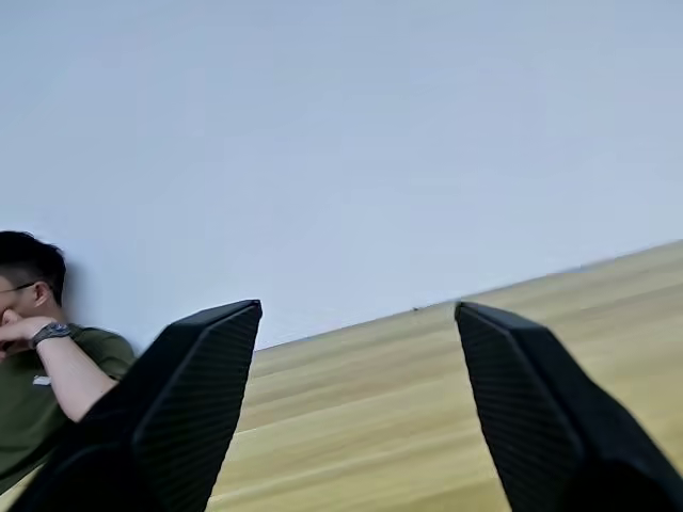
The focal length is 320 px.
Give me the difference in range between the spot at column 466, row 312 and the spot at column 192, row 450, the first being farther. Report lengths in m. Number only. 0.029
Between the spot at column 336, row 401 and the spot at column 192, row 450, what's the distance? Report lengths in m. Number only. 0.458
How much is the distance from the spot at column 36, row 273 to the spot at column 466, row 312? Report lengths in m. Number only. 0.927
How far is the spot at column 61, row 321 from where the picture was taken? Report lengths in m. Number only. 0.722
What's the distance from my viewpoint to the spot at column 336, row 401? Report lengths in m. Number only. 0.492
